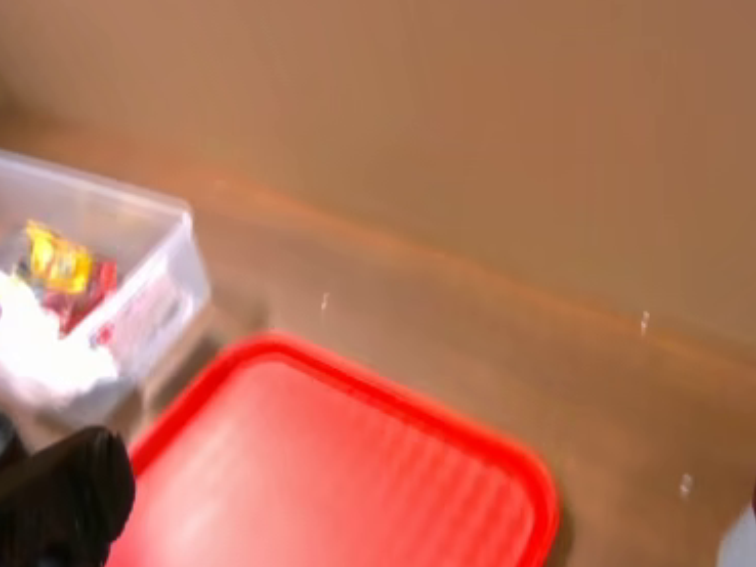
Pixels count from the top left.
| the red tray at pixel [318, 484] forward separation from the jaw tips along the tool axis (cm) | 28.4 |
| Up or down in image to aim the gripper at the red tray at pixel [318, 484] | down |
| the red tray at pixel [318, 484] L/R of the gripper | left |
